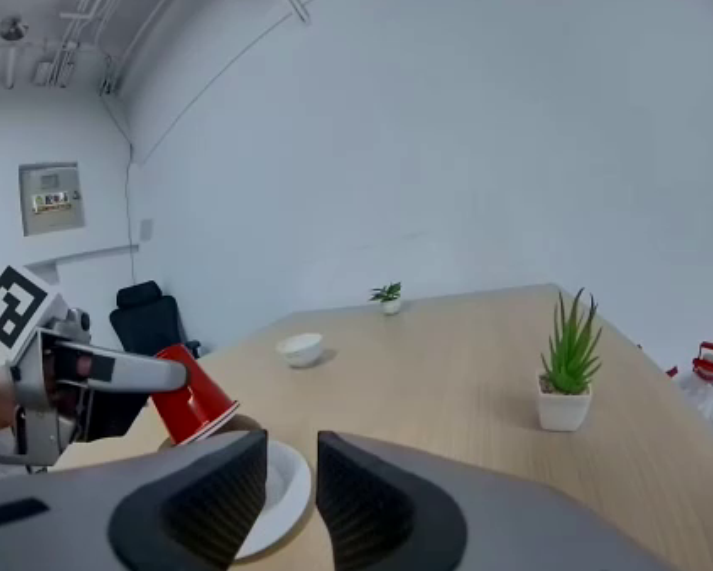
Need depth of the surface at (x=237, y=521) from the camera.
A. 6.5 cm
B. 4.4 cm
A.
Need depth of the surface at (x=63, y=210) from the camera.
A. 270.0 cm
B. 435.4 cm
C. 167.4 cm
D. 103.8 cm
D.
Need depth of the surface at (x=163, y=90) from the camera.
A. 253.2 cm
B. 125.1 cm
B.
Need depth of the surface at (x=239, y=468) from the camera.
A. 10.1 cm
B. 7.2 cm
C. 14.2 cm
B.
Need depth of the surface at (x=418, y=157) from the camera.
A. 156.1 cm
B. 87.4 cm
B.
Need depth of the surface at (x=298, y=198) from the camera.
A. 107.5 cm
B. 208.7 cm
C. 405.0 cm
A.
